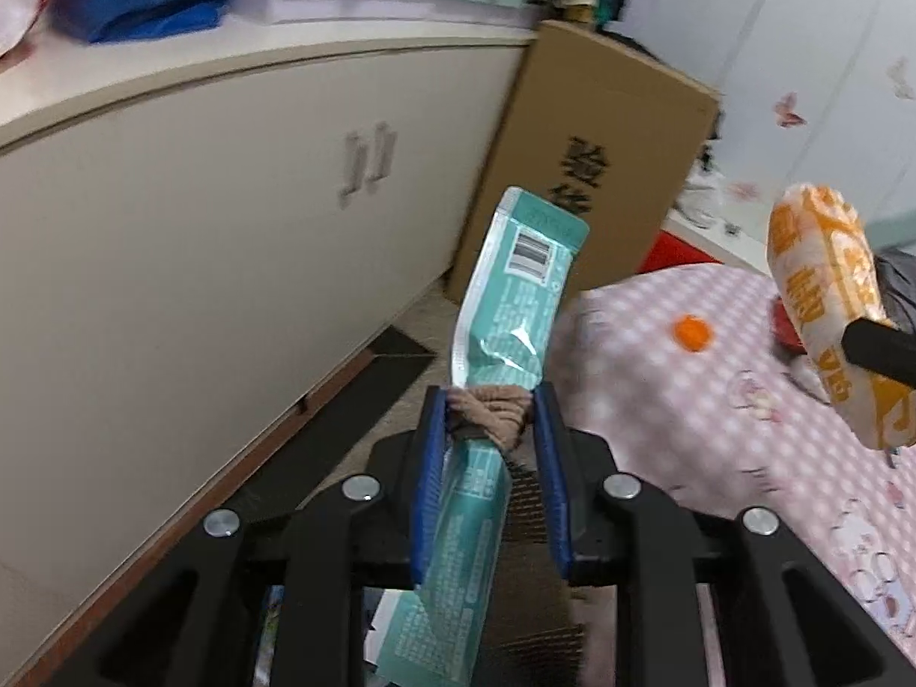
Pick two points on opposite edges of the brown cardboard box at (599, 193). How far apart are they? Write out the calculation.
Physical size ≈ 44.6 cm
Endpoints: (490, 153), (664, 218)
Size in the image = √((664 - 490)² + (218 - 153)²) = 186 px
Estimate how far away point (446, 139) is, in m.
0.879
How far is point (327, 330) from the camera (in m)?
0.871
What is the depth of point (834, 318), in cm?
14.5
